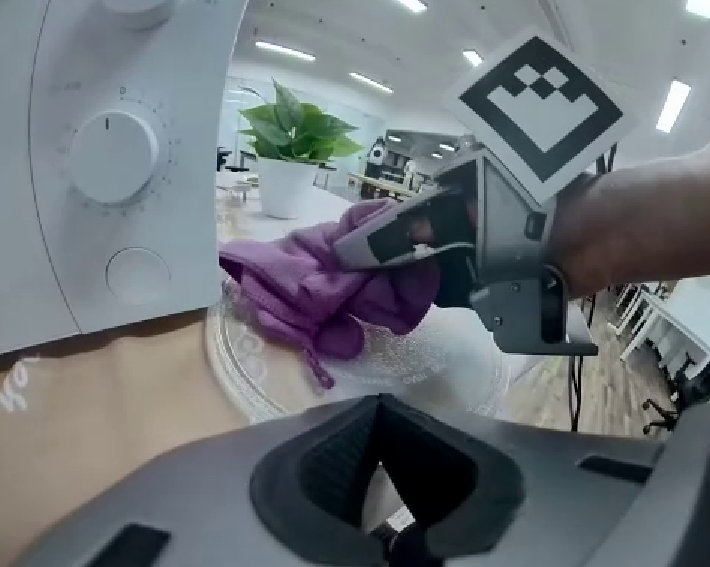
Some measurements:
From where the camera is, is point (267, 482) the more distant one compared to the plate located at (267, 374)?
No.
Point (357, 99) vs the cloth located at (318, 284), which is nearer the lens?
cloth located at (318, 284)
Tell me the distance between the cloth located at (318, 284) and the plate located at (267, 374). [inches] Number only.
2.5
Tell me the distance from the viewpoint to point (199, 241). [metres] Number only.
0.117
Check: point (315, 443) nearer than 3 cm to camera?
No.
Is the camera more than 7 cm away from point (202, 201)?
Yes.
